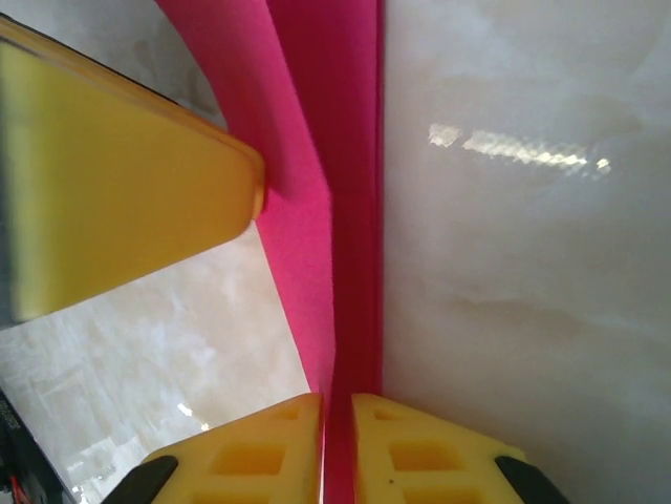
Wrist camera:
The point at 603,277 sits 6.1 cm from the camera.
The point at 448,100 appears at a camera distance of 7.1 cm.
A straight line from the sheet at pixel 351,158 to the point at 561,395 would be 5.6 cm long.
